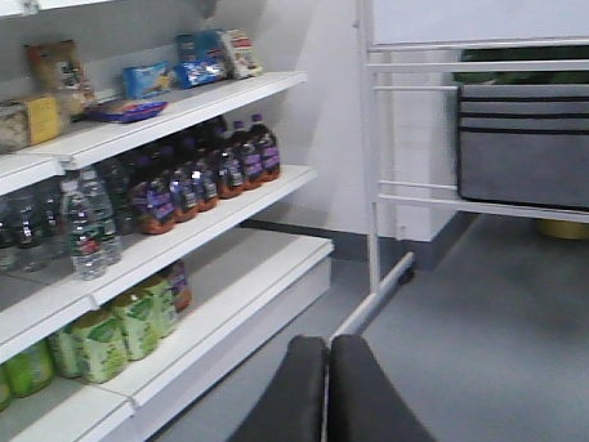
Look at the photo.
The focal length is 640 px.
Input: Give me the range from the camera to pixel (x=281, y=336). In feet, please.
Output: 6.3 feet.
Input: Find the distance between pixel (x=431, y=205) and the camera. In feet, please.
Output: 5.6 feet.
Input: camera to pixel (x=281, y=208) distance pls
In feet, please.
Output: 7.9 feet.
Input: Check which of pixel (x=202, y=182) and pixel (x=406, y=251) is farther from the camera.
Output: Pixel (x=406, y=251).
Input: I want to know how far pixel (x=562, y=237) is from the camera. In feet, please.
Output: 7.5 feet.
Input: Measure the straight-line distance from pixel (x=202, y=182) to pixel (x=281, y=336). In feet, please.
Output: 1.7 feet.
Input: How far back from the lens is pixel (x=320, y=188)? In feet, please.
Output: 7.5 feet.
